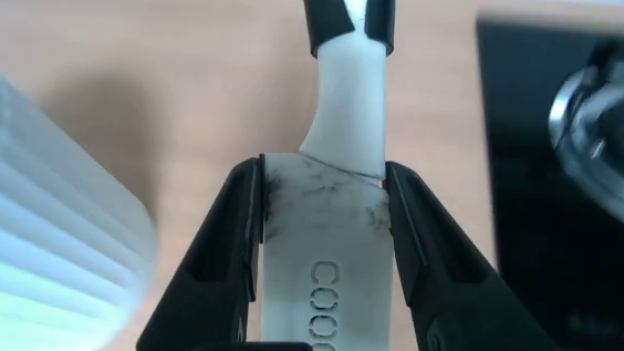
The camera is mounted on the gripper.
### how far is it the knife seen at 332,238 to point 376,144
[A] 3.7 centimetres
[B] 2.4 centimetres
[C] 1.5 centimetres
[A]

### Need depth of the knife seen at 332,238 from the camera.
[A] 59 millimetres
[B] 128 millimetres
[B]

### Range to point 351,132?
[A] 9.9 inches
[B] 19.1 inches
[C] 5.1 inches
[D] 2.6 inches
[C]

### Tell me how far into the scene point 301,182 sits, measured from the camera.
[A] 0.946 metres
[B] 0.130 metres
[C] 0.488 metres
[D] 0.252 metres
[B]

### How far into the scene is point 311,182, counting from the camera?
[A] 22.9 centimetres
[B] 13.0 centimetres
[B]

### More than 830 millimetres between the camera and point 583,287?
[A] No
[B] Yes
[A]

